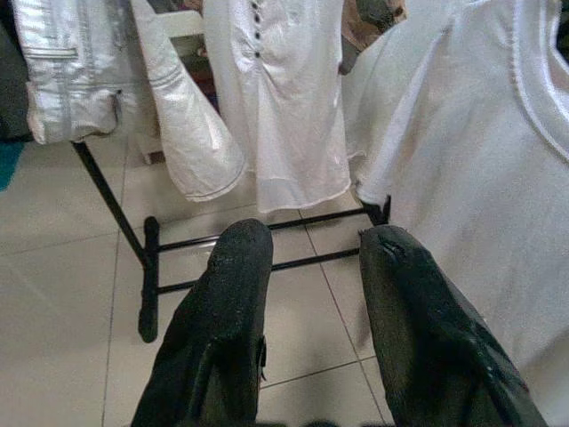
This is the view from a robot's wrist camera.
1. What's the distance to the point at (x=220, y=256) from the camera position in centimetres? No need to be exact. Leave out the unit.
8
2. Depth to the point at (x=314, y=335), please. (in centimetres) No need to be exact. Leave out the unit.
81
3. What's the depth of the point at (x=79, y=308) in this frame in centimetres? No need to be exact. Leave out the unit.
86
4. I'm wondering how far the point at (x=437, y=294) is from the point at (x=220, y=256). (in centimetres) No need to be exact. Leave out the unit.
4
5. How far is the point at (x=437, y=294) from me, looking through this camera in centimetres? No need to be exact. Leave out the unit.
7
